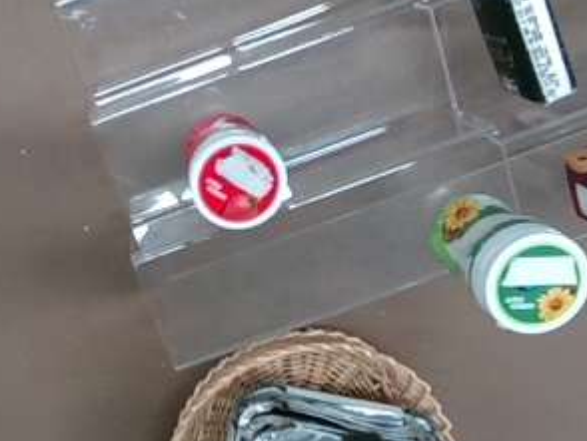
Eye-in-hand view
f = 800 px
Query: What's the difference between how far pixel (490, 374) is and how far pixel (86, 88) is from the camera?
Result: Estimated 13 centimetres.
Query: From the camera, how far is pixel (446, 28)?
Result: Estimated at 59 centimetres.
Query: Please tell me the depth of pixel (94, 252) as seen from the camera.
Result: Roughly 60 centimetres from the viewpoint.
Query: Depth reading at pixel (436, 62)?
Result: The camera is 59 centimetres from pixel (436, 62).
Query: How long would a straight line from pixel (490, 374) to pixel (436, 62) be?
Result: Close to 26 centimetres.
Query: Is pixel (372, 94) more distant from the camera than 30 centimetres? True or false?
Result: true
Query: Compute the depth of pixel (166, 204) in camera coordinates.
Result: Estimated at 58 centimetres.
